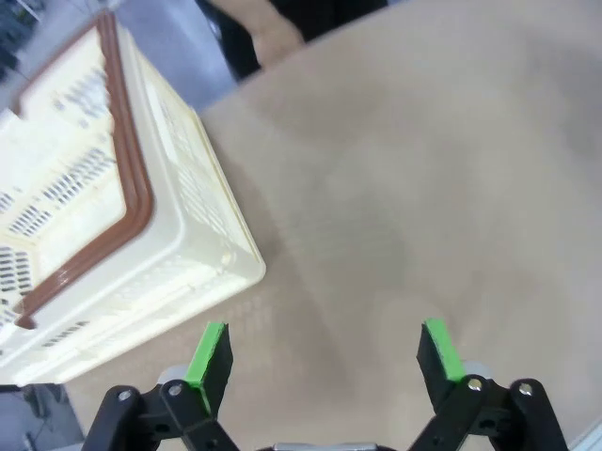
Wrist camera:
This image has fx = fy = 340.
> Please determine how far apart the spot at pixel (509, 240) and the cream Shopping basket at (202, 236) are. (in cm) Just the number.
29.8
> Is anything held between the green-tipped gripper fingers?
No, nothing
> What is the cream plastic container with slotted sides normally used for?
Holding or carrying items
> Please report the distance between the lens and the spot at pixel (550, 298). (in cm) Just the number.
28.5
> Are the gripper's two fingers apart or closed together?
Apart
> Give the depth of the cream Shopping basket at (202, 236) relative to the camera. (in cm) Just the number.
23.5
